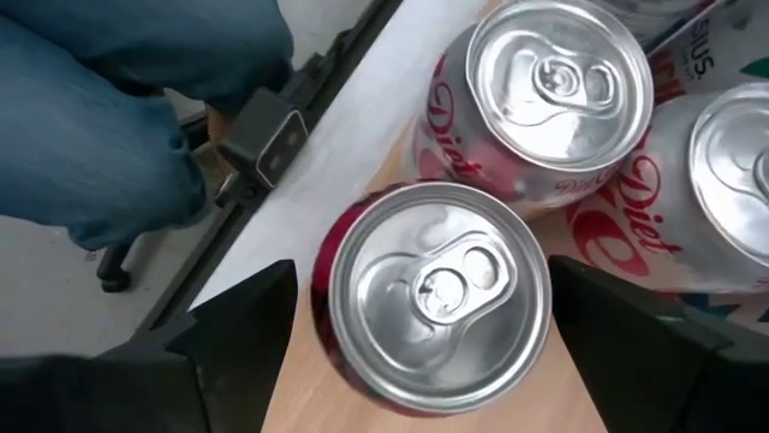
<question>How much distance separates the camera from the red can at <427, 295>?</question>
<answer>0.090 metres</answer>
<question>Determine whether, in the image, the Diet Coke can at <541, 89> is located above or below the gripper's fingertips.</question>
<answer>above</answer>
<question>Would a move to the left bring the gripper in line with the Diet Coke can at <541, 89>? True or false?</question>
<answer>false</answer>
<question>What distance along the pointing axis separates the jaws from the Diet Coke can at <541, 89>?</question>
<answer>0.020 metres</answer>
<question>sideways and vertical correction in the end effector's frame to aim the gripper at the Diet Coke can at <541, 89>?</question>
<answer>right 0.034 metres; up 0.051 metres</answer>
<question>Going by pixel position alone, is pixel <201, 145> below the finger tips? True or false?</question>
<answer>false</answer>
